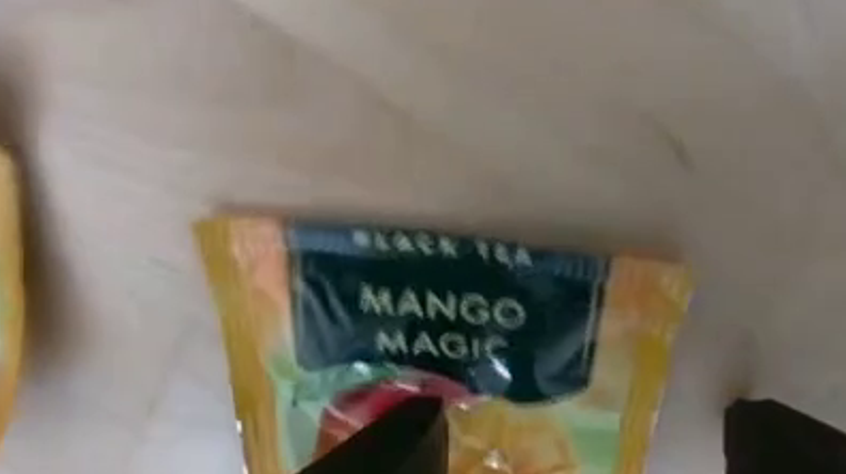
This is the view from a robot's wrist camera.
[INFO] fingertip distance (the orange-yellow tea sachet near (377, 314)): 0.037m
